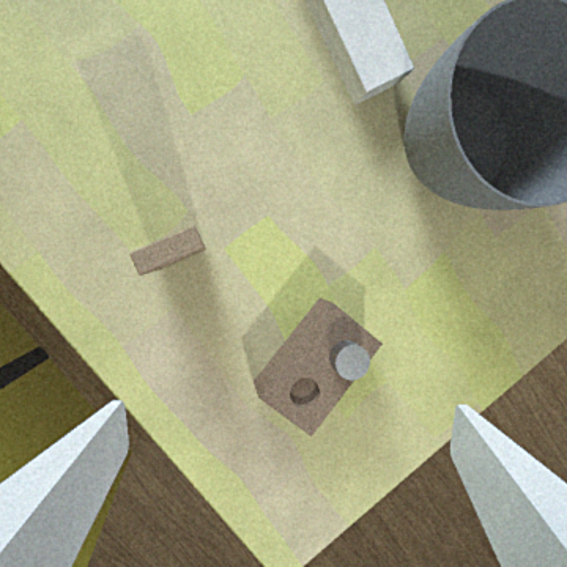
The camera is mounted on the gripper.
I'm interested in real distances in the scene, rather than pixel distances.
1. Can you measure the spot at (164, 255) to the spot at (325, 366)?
approx. 7 inches
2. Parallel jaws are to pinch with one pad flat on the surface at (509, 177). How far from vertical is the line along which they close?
approx. 70°
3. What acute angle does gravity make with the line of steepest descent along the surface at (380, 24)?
approx. 90°
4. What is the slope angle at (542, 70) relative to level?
approx. 81°
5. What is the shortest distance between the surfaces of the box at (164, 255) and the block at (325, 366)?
approx. 4 inches
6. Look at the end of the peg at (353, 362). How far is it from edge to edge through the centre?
approx. 1 inch
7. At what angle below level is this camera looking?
approx. 80°
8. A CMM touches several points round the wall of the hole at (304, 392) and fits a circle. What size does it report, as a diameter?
approx. 1 inch
